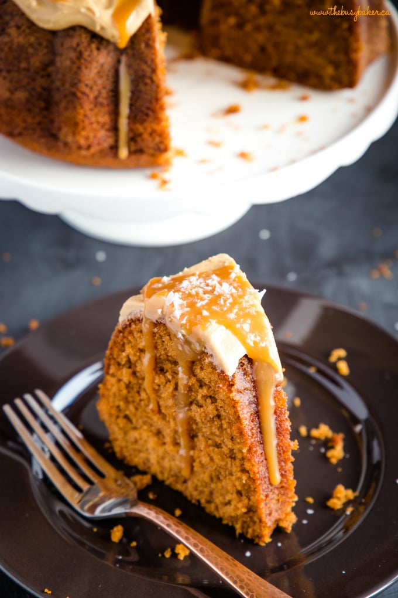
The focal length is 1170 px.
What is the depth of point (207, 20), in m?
0.605
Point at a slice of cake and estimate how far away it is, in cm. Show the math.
Pixel: (203, 395)
Opposite edges: (162, 278), (260, 543)
Apparent span = sqrt((260 - 162)^2 + (543 - 278)^2) = 283 px
Physical span: about 10.3 cm
Depth = focal length * physical span / apparent span = 1170 * 10.3 / 283 = 42.6 cm
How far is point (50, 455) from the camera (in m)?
0.458
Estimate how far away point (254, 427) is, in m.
0.418
